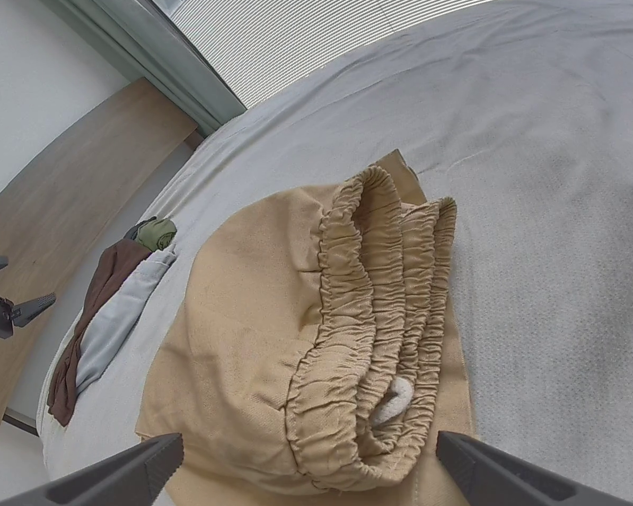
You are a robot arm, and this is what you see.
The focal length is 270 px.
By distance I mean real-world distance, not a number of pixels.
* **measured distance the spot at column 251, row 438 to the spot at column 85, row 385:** 49.7cm
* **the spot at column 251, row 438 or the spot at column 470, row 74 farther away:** the spot at column 470, row 74
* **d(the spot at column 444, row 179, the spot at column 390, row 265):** 11.2cm
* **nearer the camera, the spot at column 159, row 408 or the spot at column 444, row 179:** the spot at column 159, row 408
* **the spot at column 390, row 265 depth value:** 12.6cm
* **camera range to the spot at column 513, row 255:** 12.9cm
